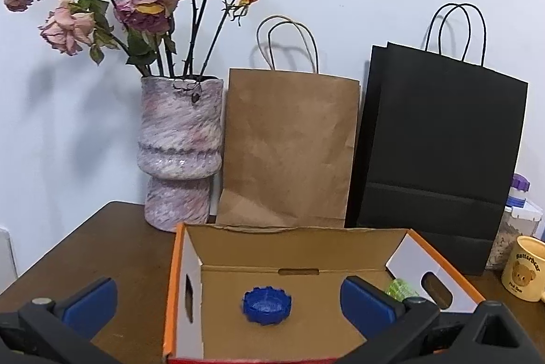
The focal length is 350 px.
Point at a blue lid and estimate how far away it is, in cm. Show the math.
Location: (264, 304)
Endpoints: (242, 305), (291, 305)
Size in pixels = 291 - 242 = 49 px
Physical size ≈ 5.4 cm
Distance = focal length * physical size / size in pixels = 350 * 5.4 / 49 = 38.6 cm
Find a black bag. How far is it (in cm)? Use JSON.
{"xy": [441, 128], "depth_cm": 43.0}
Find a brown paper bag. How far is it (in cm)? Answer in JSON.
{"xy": [290, 124], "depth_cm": 51.8}
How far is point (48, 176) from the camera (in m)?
0.703
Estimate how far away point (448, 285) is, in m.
0.357
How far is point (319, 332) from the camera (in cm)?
35.9
